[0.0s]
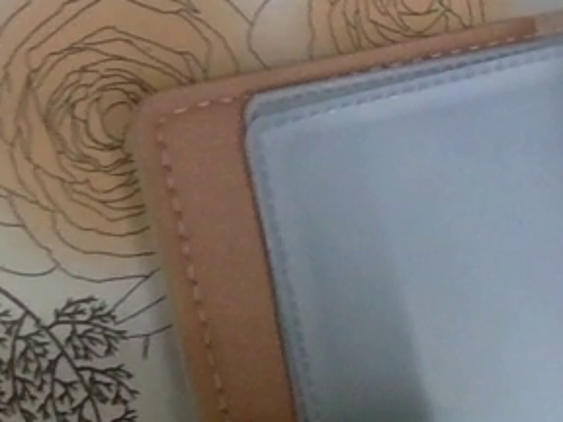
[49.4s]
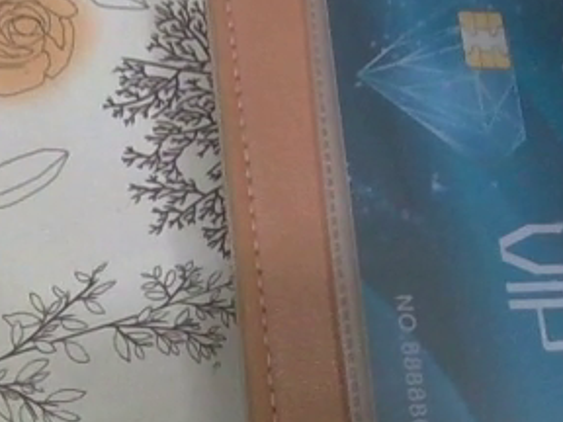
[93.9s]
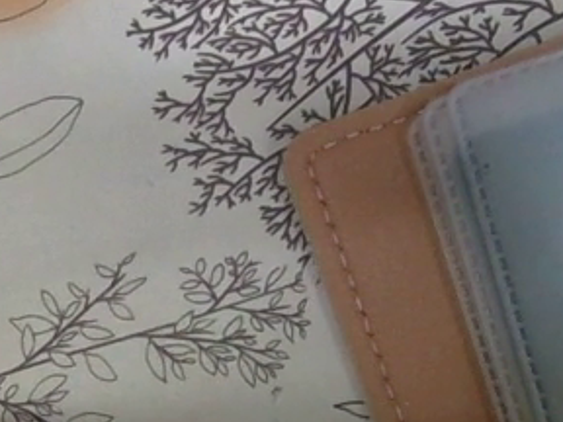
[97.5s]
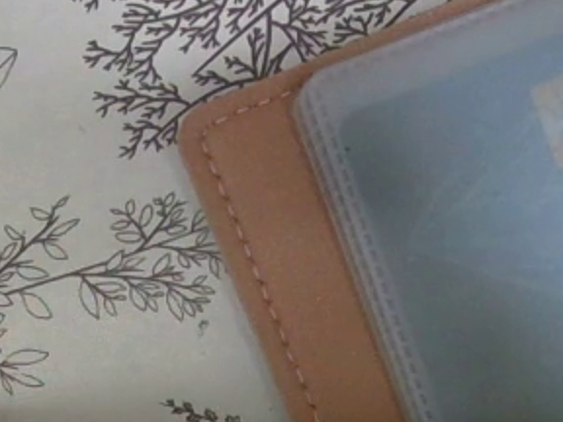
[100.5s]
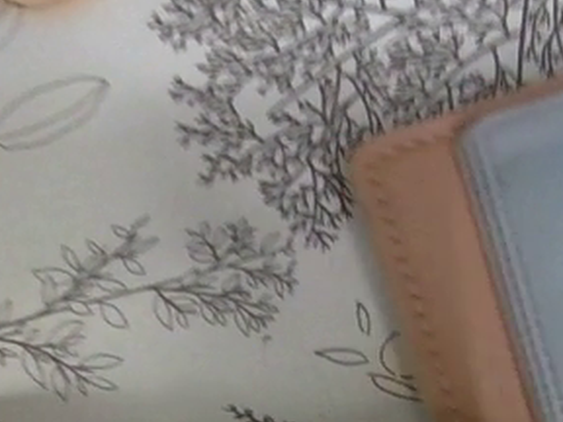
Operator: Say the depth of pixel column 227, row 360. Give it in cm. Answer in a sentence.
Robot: Looking through the camera, pixel column 227, row 360 is about 11.9cm away.
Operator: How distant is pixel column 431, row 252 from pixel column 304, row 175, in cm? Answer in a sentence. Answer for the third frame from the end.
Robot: Measured in 3D, the distance from pixel column 304, row 175 to pixel column 431, row 252 is 1.9cm.
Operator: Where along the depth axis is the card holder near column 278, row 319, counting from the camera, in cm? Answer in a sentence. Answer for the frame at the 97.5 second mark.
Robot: Measured from the camera, the card holder near column 278, row 319 is 10.3cm away.
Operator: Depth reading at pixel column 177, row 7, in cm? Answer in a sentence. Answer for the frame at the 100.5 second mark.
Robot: As far as I can tell, pixel column 177, row 7 is 12.2cm from the camera.
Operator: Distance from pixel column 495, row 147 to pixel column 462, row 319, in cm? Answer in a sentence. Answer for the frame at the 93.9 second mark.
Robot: A string stretched from pixel column 462, row 319 to pixel column 495, row 147 would measure 2.1cm.
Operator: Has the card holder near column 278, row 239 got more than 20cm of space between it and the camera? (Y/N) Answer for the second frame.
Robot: N
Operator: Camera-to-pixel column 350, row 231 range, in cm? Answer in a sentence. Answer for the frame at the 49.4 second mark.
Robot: Pixel column 350, row 231 lies at roughly 12.3cm from the camera.
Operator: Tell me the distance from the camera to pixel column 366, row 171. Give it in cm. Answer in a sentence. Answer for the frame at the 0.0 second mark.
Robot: Pixel column 366, row 171 is at a depth of 10.1cm.
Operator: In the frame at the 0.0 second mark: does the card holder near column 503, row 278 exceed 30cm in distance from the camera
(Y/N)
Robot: N
